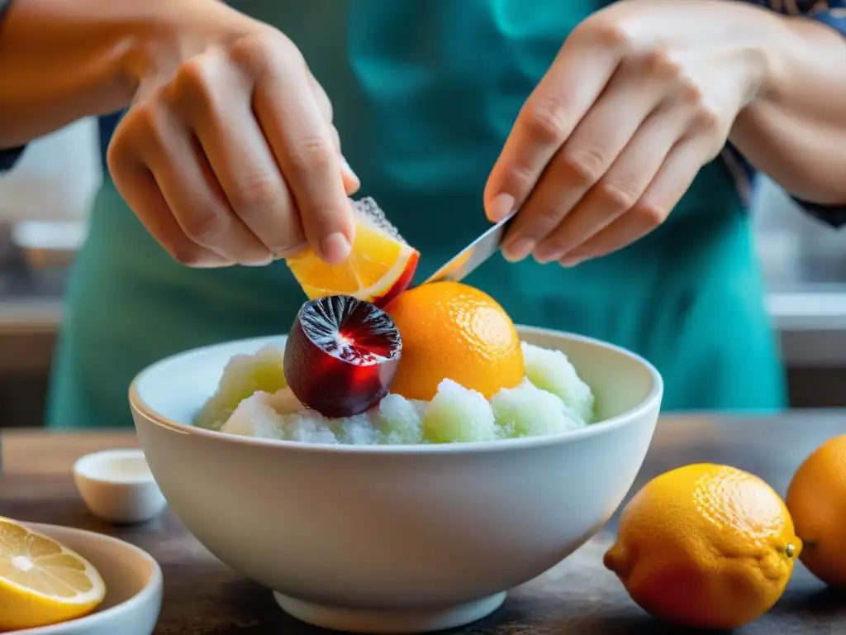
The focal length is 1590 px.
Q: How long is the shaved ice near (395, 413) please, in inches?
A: About 5.9 in, I think.
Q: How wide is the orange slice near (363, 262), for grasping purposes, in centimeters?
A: Best guess: 4.9 cm.
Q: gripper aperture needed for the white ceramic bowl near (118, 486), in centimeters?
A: About 4.5 cm.
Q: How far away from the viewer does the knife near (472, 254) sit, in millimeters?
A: Close to 686 mm.
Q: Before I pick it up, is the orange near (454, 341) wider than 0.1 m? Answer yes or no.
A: No
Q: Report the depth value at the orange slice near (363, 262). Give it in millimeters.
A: Its depth is about 666 mm.
